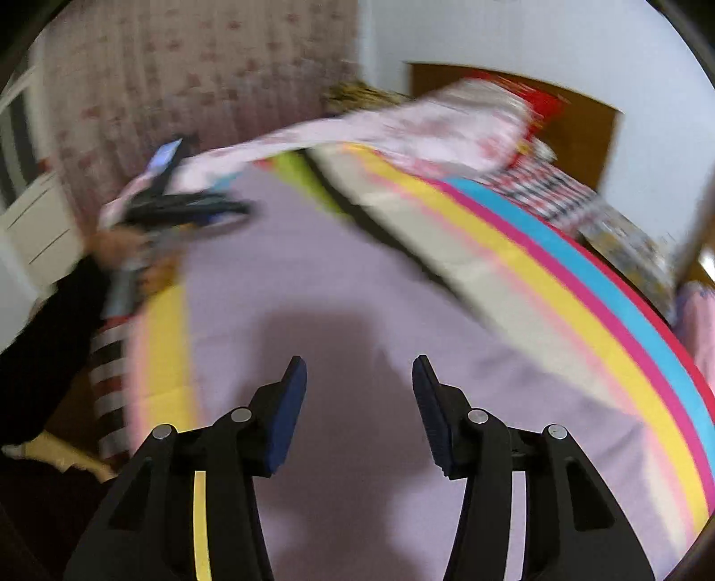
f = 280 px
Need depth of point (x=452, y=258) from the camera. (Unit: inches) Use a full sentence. Point (x=452, y=258) is at a depth of 11.3 in.
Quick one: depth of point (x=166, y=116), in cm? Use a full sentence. In camera coordinates, point (x=166, y=116) has a depth of 119.1 cm.
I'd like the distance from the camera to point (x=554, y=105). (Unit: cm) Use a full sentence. Measured from the camera, point (x=554, y=105) is 81.3 cm away.
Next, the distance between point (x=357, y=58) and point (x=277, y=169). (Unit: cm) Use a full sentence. A straight line from point (x=357, y=58) to point (x=277, y=169) would be 207.0 cm long.
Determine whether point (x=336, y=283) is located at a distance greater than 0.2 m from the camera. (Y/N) Y
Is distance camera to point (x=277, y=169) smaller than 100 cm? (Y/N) Y
